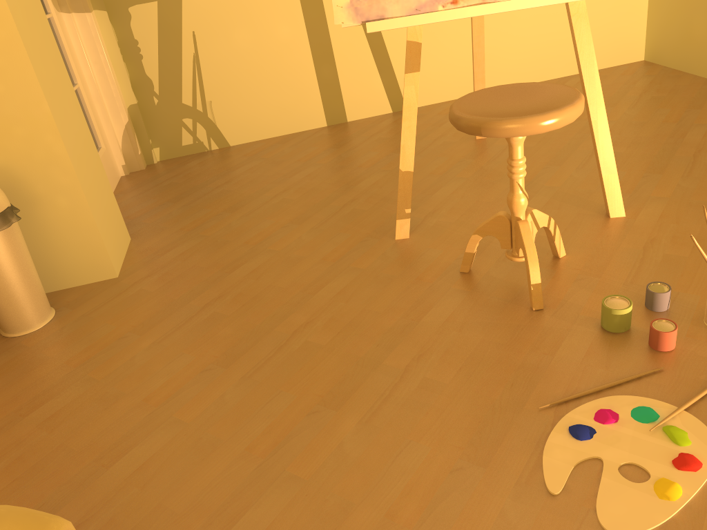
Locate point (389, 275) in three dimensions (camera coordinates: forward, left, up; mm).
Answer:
(2012, -117, -35)

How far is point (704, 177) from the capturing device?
7.43ft

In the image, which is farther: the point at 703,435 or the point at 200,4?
the point at 200,4

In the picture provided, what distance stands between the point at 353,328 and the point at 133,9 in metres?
2.33

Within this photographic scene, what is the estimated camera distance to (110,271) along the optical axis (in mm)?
2302

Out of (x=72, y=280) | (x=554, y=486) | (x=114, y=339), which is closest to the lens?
(x=554, y=486)

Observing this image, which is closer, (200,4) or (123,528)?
(123,528)

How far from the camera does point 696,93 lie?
10.1 feet

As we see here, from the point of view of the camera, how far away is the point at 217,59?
3.34 meters

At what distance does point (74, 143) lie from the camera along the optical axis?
7.13 feet

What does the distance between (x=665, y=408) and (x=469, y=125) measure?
795 millimetres

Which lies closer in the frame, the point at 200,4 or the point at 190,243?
the point at 190,243

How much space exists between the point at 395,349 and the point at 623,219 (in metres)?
0.99

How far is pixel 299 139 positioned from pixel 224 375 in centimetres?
206

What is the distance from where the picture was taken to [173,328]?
6.37 feet

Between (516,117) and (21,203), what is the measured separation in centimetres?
168

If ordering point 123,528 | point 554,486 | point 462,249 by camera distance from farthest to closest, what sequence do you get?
point 462,249 → point 123,528 → point 554,486

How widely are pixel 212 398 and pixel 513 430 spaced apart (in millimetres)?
767

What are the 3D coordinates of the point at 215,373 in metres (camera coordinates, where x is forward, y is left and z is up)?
(1.70, 0.38, -0.30)

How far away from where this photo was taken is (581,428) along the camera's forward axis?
131 centimetres

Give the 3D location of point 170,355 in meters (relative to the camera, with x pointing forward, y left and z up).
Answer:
(1.81, 0.54, -0.27)

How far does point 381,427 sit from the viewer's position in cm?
142

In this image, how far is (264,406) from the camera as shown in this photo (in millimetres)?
1551
